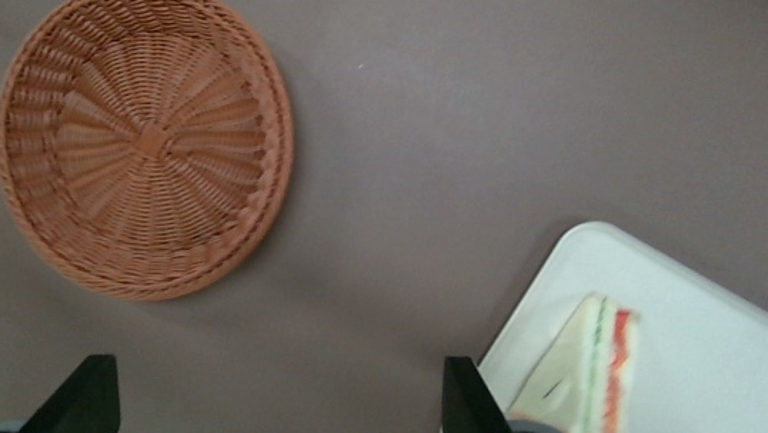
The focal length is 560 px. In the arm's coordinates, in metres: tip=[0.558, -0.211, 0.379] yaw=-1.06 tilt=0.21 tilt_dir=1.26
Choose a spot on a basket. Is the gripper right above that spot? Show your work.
Basket: pixel (144, 136)
Spot straight below the gripper: (367, 233)
Error right in the image ≈ -0.217 m
Error up in the image ≈ 0.098 m
Image right, in the arm's axes = (cos(yaw), sin(yaw)) = (cos(-1.06), sin(-1.06)) = (0.489, -0.872)
Image up, in the arm's axes = (-sin(yaw), cos(yaw)) = (0.872, 0.489)
Move = error right * image right + error up * image up = -0.217 * (0.489, -0.872) + 0.098 * (0.872, 0.489) = (-0.021, 0.237) m
New position = tip + move = (0.558, -0.211) + (-0.021, 0.237) = (0.537, 0.026) m
Length of the move = sqrt((-0.021)^2 + 0.237^2) = 0.238 m
Lined up (within 0.02 m)? 0.238 >= 0.02, so no
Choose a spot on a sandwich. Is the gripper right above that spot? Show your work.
Sandwich: pixel (594, 387)
Spot straight below the gripper: (367, 233)
Error right in the image ≈ 0.208 m
Error up in the image ≈ -0.141 m
Image right, in the arm's axes = (cos(yaw), sin(yaw)) = (cos(-1.06), sin(-1.06)) = (0.489, -0.872)
Image up, in the arm's axes = (-sin(yaw), cos(yaw)) = (0.872, 0.489)
Move = error right * image right + error up * image up = 0.208 * (0.489, -0.872) + (-0.141) * (0.872, 0.489) = (-0.021, -0.250) m
New position = tip + move = (0.558, -0.211) + (-0.021, -0.250) = (0.537, -0.461) m
Length of the move = sqrt((-0.021)^2 + (-0.250)^2) = 0.251 m
Lined up (within 0.02 m)? 0.251 >= 0.02, so no
